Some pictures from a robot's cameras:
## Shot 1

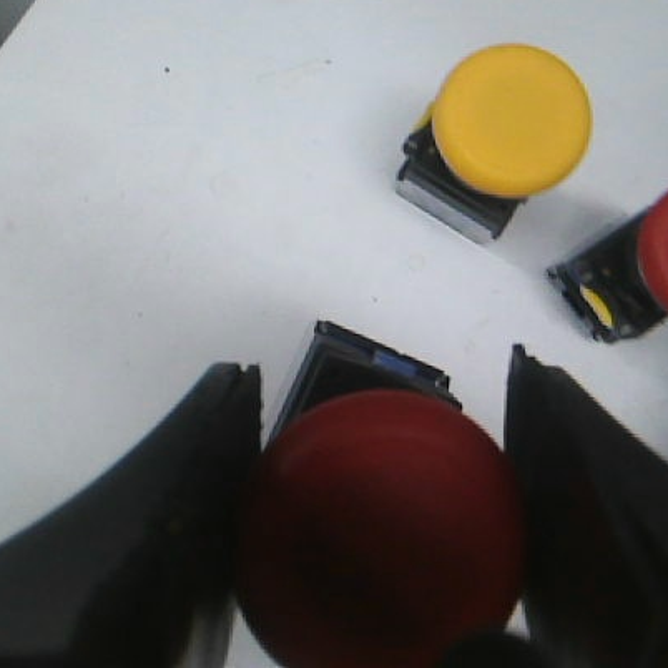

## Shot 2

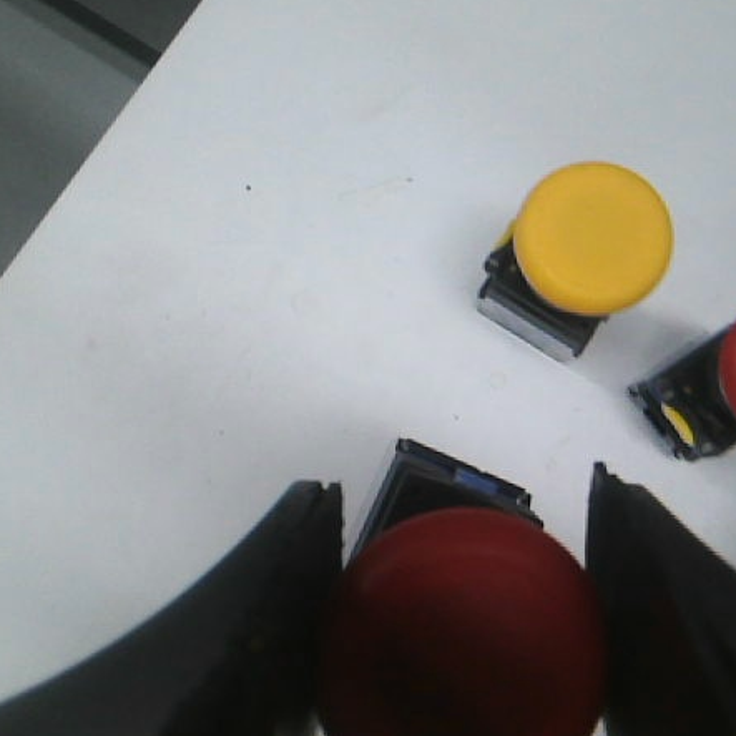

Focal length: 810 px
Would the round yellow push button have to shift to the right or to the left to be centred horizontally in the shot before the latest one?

left

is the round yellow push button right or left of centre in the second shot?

right

